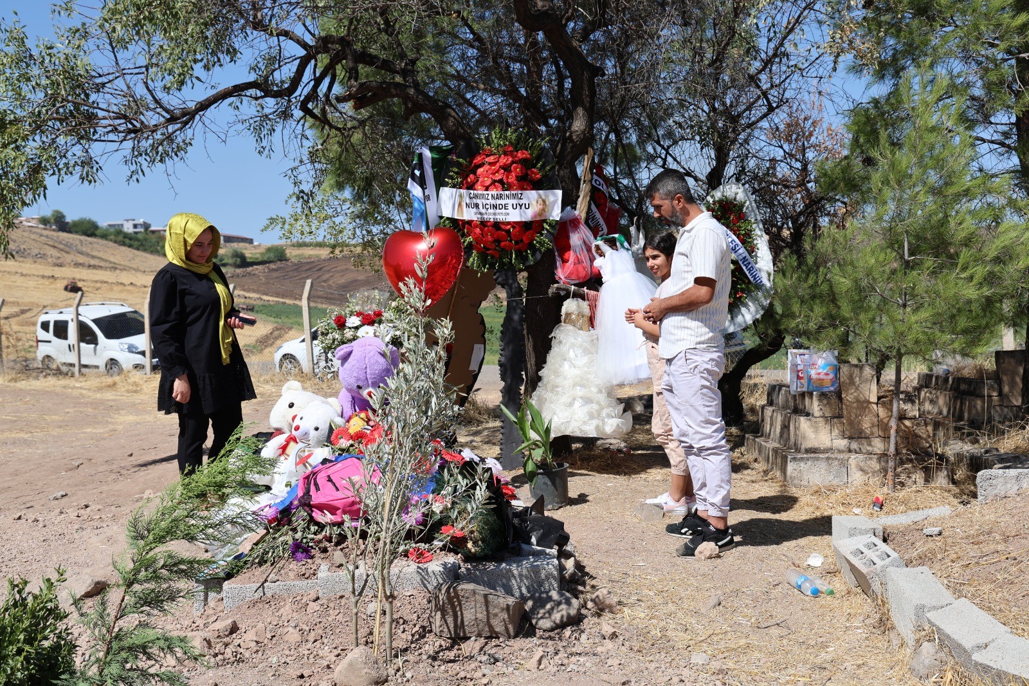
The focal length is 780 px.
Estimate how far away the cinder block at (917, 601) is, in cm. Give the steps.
Opposite edges: (889, 568), (910, 647)
Actual size: about 33.8 cm
Apparent size = sqrt((910 - 889)^2 + (647 - 568)^2) = 82 px
Distance from the camera = focal length * actual size / apparent size = 780 * 33.8 / 82 = 321.5 cm
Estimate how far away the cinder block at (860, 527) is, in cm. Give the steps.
Opposite edges: (831, 529), (882, 528)
Actual size: about 27.5 cm
Apparent size = sqrt((882 - 831)^2 + (529 - 528)^2) = 51 px
Distance from the camera = focal length * actual size / apparent size = 780 * 27.5 / 51 = 420.6 cm
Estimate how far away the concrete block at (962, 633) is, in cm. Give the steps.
Opposite edges: (925, 614), (970, 668)
Actual size: about 25.8 cm
Apparent size = sqrt((970 - 925)^2 + (668 - 614)^2) = 70 px
Distance from the camera = focal length * actual size / apparent size = 780 * 25.8 / 70 = 287.5 cm
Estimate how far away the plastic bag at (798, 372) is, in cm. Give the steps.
Opposite edges: (798, 349), (798, 393)
Actual size: about 36.0 cm
Apparent size = 393 - 349 = 44 px
Distance from the camera = focal length * actual size / apparent size = 780 * 36.0 / 44 = 638.2 cm
